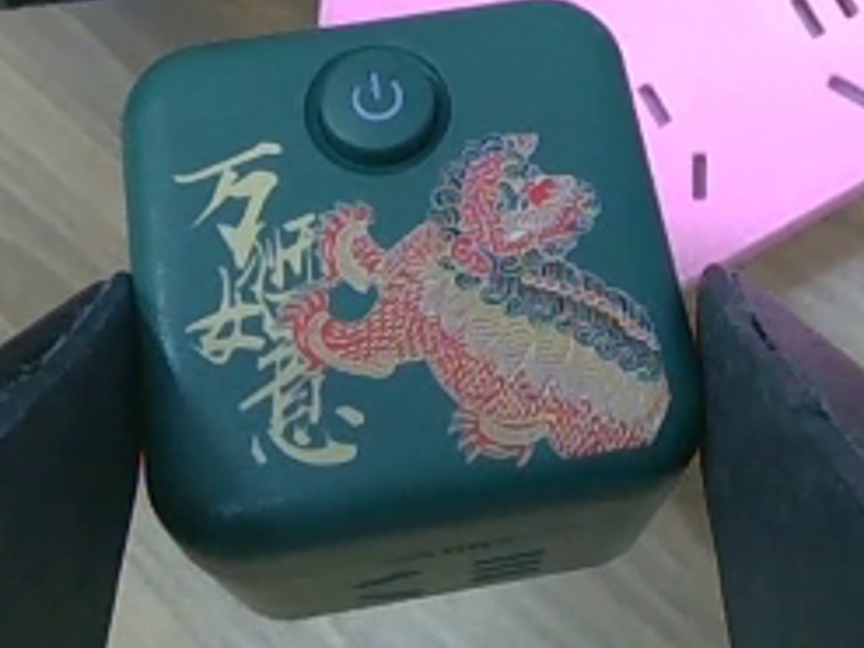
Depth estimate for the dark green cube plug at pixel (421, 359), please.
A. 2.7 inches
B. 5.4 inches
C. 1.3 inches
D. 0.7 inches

B.

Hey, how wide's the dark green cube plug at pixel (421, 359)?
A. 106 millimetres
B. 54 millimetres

B.

